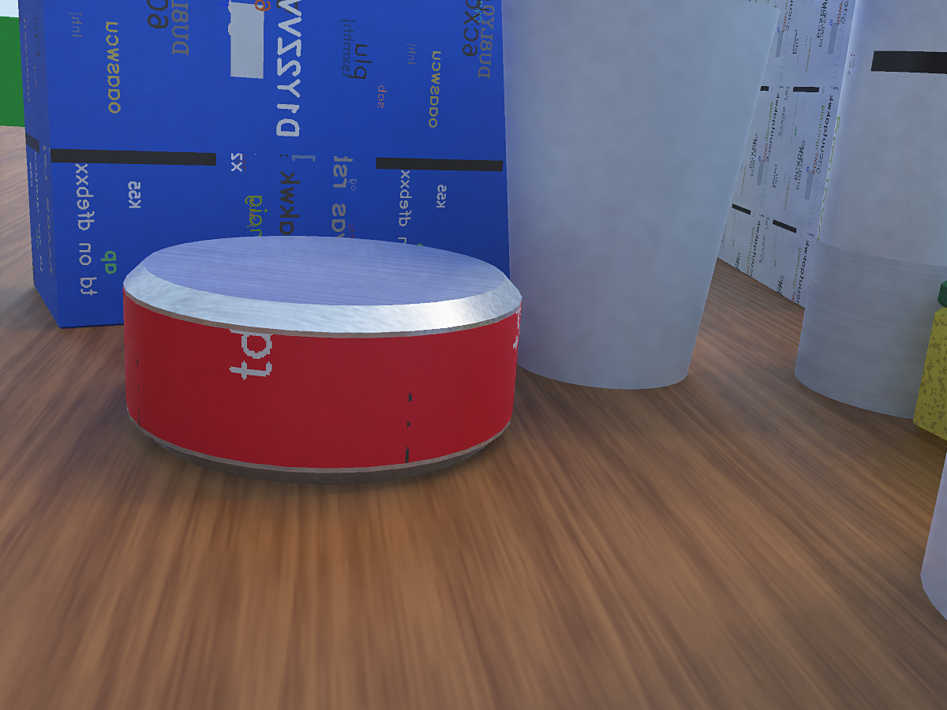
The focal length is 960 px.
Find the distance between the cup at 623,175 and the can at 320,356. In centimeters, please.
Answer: 10.0 centimeters
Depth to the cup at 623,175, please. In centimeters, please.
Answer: 23.5 centimeters
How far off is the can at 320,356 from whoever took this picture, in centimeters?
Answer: 17.2 centimeters
